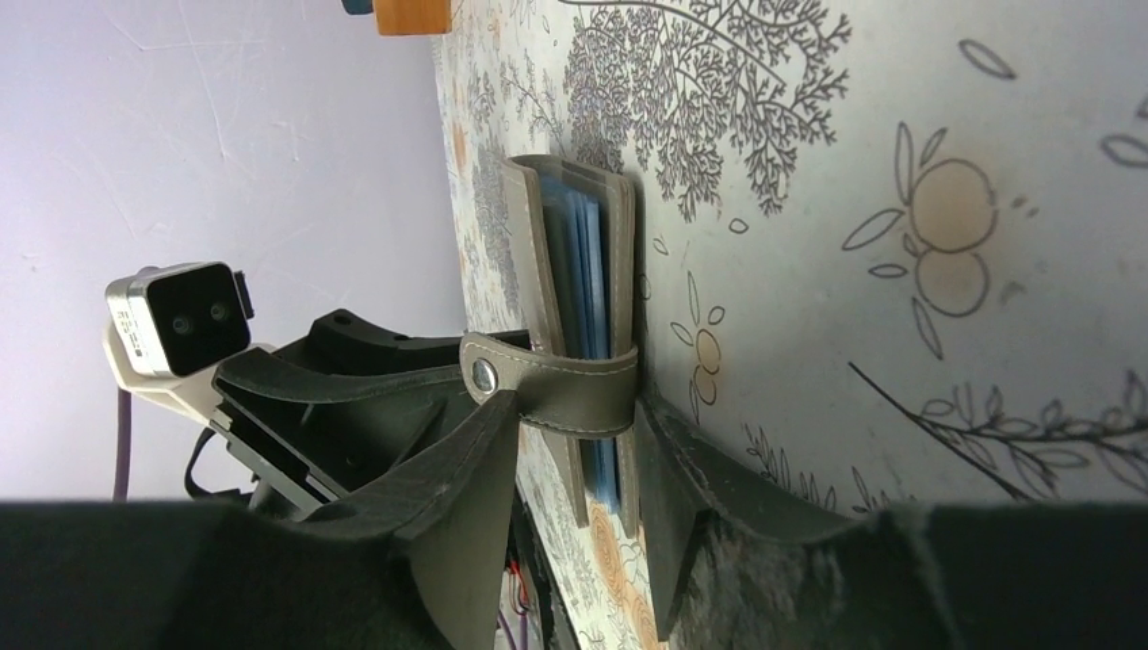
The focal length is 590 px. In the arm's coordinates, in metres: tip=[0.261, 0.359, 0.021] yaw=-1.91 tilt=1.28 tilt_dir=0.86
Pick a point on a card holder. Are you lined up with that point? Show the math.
Card holder: at (608, 186)
Going straight down, the gripper lands at: (576, 403)
Offset right in the picture ≈ -0.012 m, after correcting for the viewing angle (in raw pixels, the point is right of the landing spot)
Offset up in the picture ≈ 0.052 m
Picture right, in the arm's axes = (cos(yaw), sin(yaw)) = (cos(-1.91), sin(-1.91)) = (-0.333, -0.943)
Picture up, in the arm's axes = (-sin(yaw), cos(yaw)) = (0.943, -0.333)
Move = offset right × picture right + offset up × picture up = -0.012 × (-0.333, -0.943) + 0.052 × (0.943, -0.333) = (0.053, -0.006) m
Goal = tip + move = (0.261, 0.359) + (0.053, -0.006) = (0.314, 0.353) m
Length of the move = √(0.053² + (-0.006)²) = 0.053 m
Lined up (within 0.02 m)? 0.053 ≥ 0.02, so no
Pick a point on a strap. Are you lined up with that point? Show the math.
Strap: at (576, 392)
Going straight down, the gripper lands at: (576, 403)
Offset right in the picture ≈ 0.005 m
Offset up in the picture ≈ 0.007 m
Picture right, in the arm's axes = (cos(yaw), sin(yaw)) = (cos(-1.91), sin(-1.91)) = (-0.333, -0.943)
Picture up, in the arm's axes = (-sin(yaw), cos(yaw)) = (0.943, -0.333)
Move = offset right × picture right + offset up × picture up = 0.005 × (-0.333, -0.943) + 0.007 × (0.943, -0.333) = (0.005, -0.007) m
Goal = tip + move = (0.261, 0.359) + (0.005, -0.007) = (0.266, 0.352) m
Length of the move = √(0.005² + (-0.007)²) = 0.009 m
Lined up (within 0.02 m)? 0.009 < 0.02, so yes
